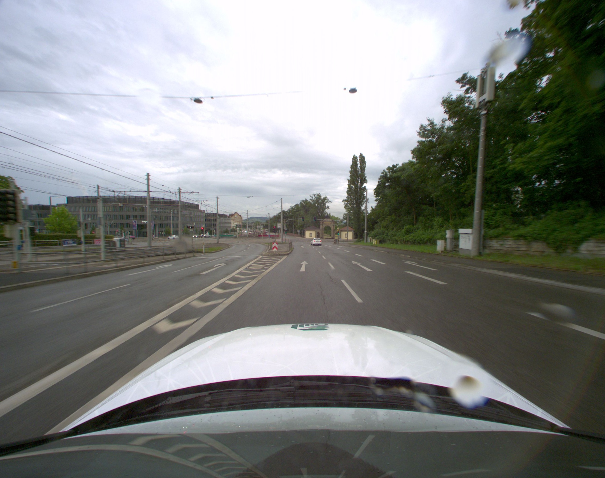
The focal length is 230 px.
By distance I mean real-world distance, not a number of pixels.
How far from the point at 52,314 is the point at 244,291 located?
13.2ft

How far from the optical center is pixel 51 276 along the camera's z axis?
29.7 feet

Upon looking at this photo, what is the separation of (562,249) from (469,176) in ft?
31.2

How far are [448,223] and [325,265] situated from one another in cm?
1705

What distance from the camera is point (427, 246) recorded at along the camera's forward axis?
21809 mm

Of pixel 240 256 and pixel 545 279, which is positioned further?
pixel 240 256

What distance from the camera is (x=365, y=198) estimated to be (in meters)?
46.1

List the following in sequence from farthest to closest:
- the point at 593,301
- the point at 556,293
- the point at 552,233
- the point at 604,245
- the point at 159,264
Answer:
the point at 159,264, the point at 552,233, the point at 604,245, the point at 556,293, the point at 593,301

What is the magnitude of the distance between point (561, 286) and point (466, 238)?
403 inches

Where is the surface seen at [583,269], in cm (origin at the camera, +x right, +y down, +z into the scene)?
(1036, 119, 848)

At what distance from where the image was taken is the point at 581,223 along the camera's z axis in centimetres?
1057

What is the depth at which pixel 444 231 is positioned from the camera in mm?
21145

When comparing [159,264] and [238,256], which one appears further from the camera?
[238,256]

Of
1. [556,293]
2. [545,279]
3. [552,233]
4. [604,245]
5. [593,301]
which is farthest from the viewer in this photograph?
[552,233]

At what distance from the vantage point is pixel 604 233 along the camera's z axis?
9273mm

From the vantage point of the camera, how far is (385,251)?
23.5 metres

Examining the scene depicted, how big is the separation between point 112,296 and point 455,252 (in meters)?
19.9

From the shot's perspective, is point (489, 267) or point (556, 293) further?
point (489, 267)

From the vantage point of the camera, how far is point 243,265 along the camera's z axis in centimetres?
1397

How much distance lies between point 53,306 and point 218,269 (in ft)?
21.5

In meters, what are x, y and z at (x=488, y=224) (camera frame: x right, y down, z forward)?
(14.18, -1.03, 17.64)

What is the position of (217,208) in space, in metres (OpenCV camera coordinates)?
(-20.37, -6.56, 51.95)

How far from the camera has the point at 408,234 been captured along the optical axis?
95.0 ft
